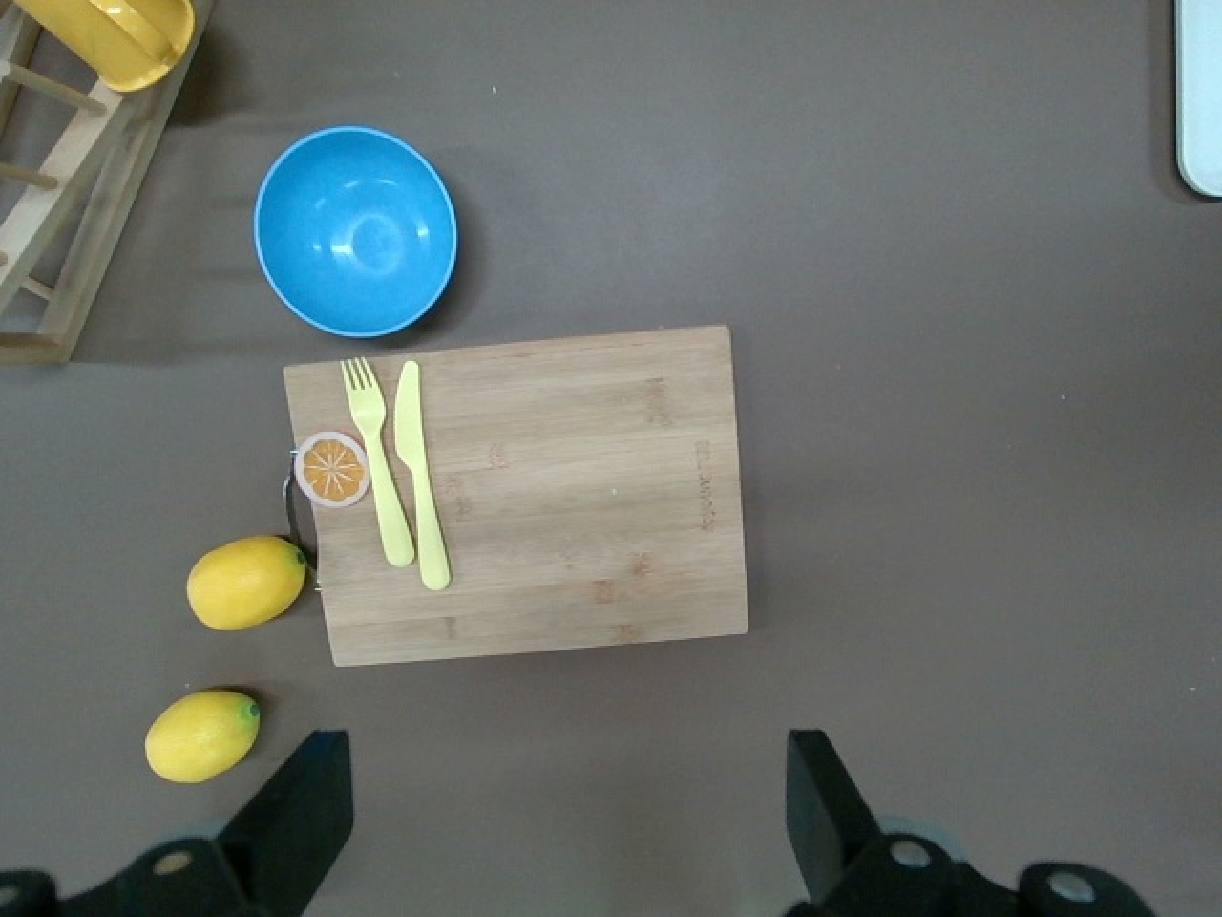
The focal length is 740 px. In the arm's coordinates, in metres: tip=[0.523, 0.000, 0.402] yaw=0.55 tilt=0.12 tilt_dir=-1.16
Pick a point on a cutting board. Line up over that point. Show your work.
Cutting board: at (583, 453)
Spot straight below the gripper: (611, 441)
Offset right in the picture ≈ -0.021 m
Offset up in the picture ≈ -0.009 m
Picture right, in the arm's axes = (cos(yaw), sin(yaw)) = (cos(0.55), sin(0.55)) = (0.853, 0.523)
Picture up, in the arm's axes = (-sin(yaw), cos(yaw)) = (-0.523, 0.853)
Move = offset right × picture right + offset up × picture up = -0.021 × (0.853, 0.523) + (-0.009) × (-0.523, 0.853) = (-0.013, -0.019) m
New position = tip + move = (0.523, 0.000) + (-0.013, -0.019) = (0.510, -0.019) m
Length of the move = √((-0.013)² + (-0.019)²) = 0.023 m
Lined up already (within 0.02 m)? 0.023 ≥ 0.02, so no
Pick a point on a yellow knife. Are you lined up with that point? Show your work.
Yellow knife: at (409, 415)
Spot straight below the gripper: (611, 441)
Offset right in the picture ≈ -0.149 m
Offset up in the picture ≈ 0.022 m
Picture right, in the arm's axes = (cos(yaw), sin(yaw)) = (cos(0.55), sin(0.55)) = (0.853, 0.523)
Picture up, in the arm's axes = (-sin(yaw), cos(yaw)) = (-0.523, 0.853)
Move = offset right × picture right + offset up × picture up = -0.149 × (0.853, 0.523) + 0.022 × (-0.523, 0.853) = (-0.139, -0.059) m
New position = tip + move = (0.523, 0.000) + (-0.139, -0.059) = (0.384, -0.059) m
Length of the move = √((-0.139)² + (-0.059)²) = 0.151 m
Lined up (within 0.02 m)? 0.151 ≥ 0.02, so no
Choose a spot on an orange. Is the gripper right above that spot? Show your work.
Orange: at (329, 467)
Spot straight below the gripper: (611, 441)
Offset right in the picture ≈ -0.213 m
Offset up in the picture ≈ -0.016 m
Picture right, in the arm's axes = (cos(yaw), sin(yaw)) = (cos(0.55), sin(0.55)) = (0.853, 0.523)
Picture up, in the arm's axes = (-sin(yaw), cos(yaw)) = (-0.523, 0.853)
Move = offset right × picture right + offset up × picture up = -0.213 × (0.853, 0.523) + (-0.016) × (-0.523, 0.853) = (-0.173, -0.125) m
New position = tip + move = (0.523, 0.000) + (-0.173, -0.125) = (0.350, -0.125) m
Length of the move = √((-0.173)² + (-0.125)²) = 0.213 m
Lined up (within 0.02 m)? 0.213 ≥ 0.02, so no
